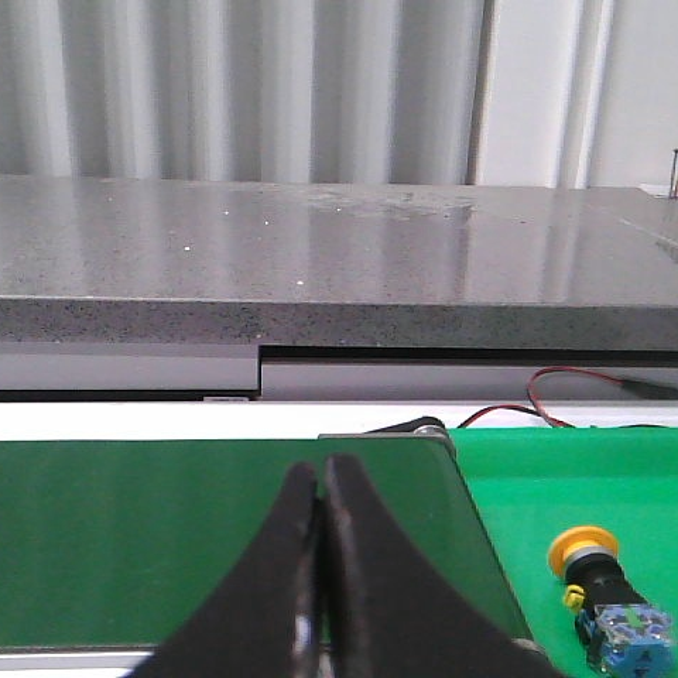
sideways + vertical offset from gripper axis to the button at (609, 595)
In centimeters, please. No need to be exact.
right by 14 centimeters and down by 17 centimeters
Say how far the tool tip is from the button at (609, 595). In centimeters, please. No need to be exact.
29 centimeters
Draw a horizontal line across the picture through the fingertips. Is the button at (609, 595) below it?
yes
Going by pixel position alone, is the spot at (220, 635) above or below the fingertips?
below
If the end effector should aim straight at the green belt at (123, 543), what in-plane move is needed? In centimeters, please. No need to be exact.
left by 9 centimeters and down by 13 centimeters
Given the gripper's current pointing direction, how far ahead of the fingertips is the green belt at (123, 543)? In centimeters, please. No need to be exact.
16 centimeters
